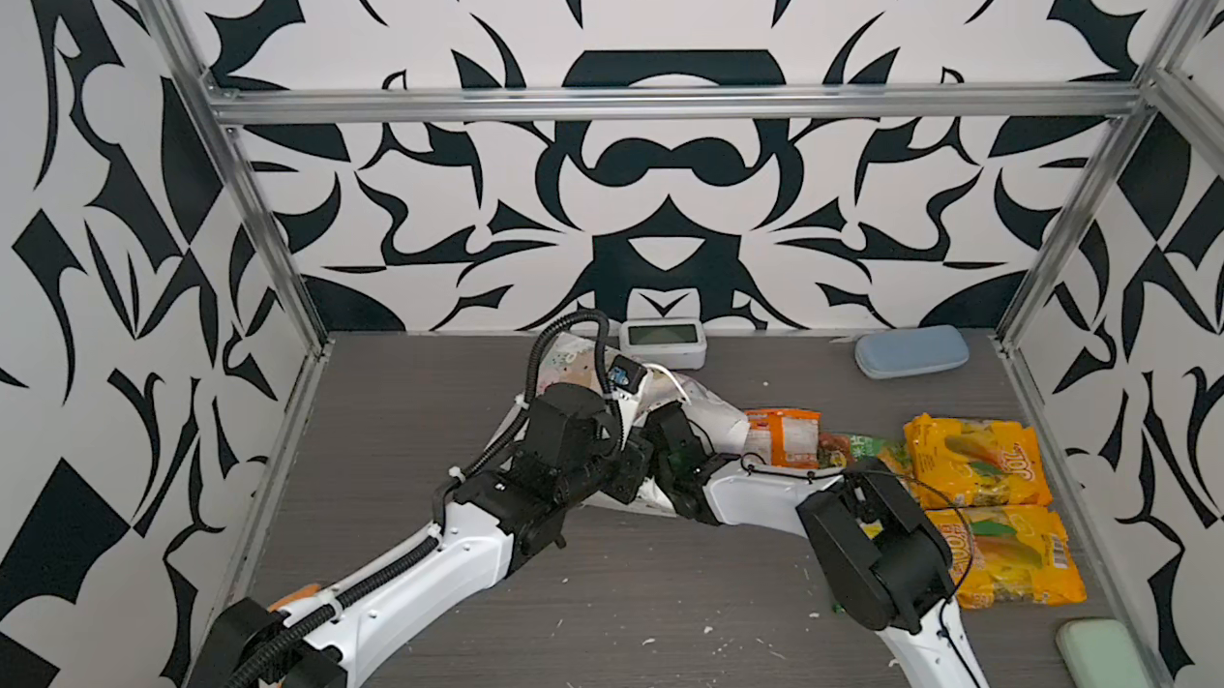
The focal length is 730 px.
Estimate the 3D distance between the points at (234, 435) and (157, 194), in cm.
33.0
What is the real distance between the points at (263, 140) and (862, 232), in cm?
87.7
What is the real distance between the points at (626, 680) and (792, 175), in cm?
72.7
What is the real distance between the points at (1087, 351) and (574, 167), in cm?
80.1
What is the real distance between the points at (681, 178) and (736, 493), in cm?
51.8
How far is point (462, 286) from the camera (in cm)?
121.4
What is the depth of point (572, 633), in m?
0.91
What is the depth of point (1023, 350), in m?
1.27
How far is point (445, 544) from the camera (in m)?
0.55
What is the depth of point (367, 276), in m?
1.18
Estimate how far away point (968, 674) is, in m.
0.64
